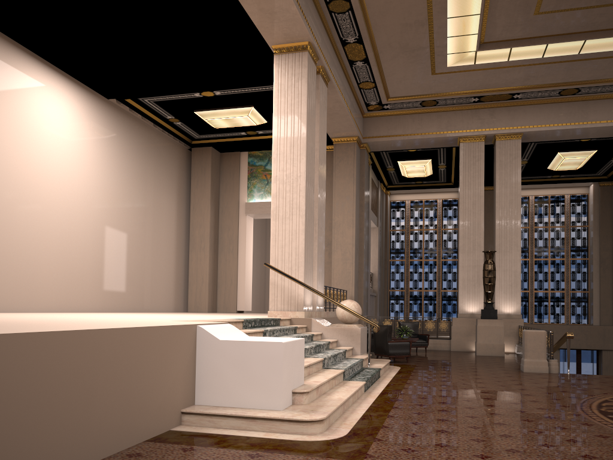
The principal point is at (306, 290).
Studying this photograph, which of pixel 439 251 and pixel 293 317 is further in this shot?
pixel 439 251

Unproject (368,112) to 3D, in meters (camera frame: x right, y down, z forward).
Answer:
(1.91, -5.49, 16.24)

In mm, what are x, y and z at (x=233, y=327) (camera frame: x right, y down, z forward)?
(-841, 425, 6100)

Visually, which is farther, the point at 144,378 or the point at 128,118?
the point at 128,118

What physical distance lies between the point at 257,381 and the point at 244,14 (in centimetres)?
717

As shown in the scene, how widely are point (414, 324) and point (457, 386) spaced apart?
23.0ft

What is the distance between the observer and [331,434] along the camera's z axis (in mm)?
4797

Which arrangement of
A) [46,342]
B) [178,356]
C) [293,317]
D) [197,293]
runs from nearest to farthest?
1. [46,342]
2. [178,356]
3. [293,317]
4. [197,293]

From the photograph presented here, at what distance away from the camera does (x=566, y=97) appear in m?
14.9

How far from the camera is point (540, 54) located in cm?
1261

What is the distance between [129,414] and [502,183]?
1389 centimetres

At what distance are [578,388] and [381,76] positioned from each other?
936 cm

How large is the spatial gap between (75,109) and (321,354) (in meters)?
8.60

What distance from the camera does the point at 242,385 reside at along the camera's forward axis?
17.2 ft

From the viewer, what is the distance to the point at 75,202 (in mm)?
12177

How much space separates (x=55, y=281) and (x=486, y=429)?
984 cm

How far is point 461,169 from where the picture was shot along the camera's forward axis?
15.7 meters

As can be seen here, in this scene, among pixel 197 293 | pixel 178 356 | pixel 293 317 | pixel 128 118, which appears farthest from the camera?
pixel 197 293

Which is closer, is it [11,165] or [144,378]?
[144,378]

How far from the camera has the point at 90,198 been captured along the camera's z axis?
12.7 metres

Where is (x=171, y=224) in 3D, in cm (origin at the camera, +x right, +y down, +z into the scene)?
(-421, -206, 1644)

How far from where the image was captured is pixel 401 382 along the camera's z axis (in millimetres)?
8405

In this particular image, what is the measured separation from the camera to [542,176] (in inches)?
815
